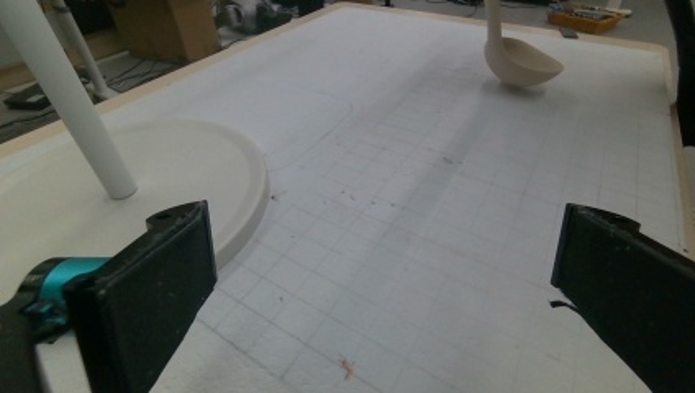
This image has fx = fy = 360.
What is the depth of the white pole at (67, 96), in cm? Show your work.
Real span ~ 2.0 cm
Endpoints: (53, 106), (83, 86)
Span in the image = sqrt((83 - 53)**2 + (106 - 86)**2) = 36 px
Depth = focal length * real span / span in the image = 360 * 2.0 / 36 = 20.0 cm
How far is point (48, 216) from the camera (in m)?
0.238
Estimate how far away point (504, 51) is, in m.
0.389
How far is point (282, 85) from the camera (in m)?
0.431
